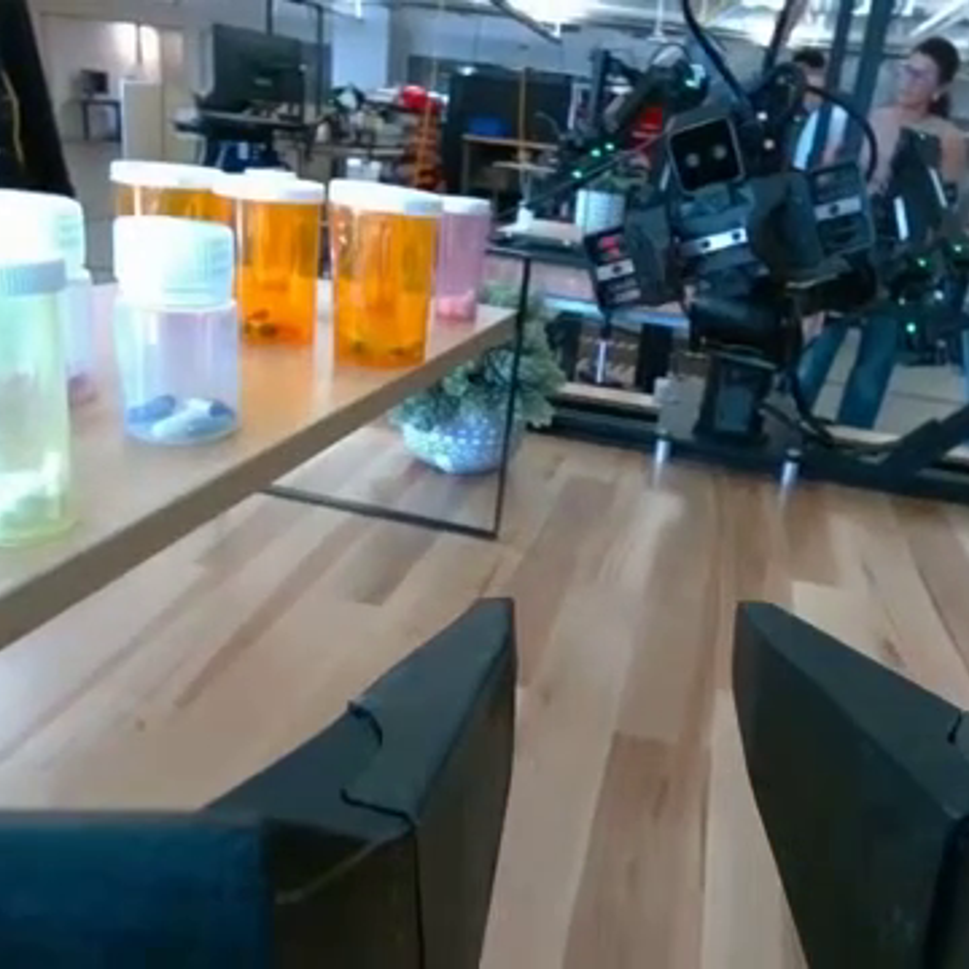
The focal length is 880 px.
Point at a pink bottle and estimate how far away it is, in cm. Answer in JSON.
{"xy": [467, 213], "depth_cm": 45.8}
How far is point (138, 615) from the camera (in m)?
0.43
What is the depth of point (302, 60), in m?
5.12
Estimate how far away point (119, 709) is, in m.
0.37
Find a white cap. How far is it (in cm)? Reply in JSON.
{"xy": [173, 254], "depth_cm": 23.5}
